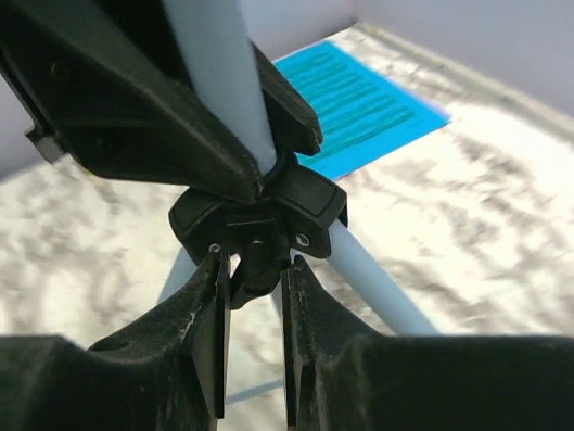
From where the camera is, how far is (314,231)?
5.33 inches

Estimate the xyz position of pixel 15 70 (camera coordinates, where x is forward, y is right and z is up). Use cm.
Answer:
(13.4, -8.8, 4.7)

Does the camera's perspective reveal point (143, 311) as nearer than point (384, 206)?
Yes

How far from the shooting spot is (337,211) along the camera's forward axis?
0.446 ft

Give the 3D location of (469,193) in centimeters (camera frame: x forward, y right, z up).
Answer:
(45.0, 19.2, 2.3)

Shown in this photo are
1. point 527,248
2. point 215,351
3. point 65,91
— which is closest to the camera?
point 215,351

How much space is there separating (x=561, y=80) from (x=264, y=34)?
0.455 meters

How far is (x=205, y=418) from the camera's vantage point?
0.320 ft

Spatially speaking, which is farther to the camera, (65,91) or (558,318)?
(558,318)

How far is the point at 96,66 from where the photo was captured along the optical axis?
0.117 metres

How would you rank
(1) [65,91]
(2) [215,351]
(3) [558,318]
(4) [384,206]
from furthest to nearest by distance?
(4) [384,206], (3) [558,318], (1) [65,91], (2) [215,351]

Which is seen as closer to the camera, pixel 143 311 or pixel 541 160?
pixel 143 311

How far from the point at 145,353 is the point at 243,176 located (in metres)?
0.062

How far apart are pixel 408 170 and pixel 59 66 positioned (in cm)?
41.5

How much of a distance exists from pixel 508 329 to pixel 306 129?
0.304 meters

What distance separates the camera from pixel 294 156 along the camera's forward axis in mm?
144

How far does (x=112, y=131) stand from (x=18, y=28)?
0.042 m

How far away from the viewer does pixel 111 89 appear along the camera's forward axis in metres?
0.126

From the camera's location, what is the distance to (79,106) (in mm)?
139

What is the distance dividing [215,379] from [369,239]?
338mm

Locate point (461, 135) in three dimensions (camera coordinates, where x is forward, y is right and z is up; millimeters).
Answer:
(512, 209, 96)

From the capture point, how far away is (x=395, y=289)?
153 mm

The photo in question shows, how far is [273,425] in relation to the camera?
33.1cm
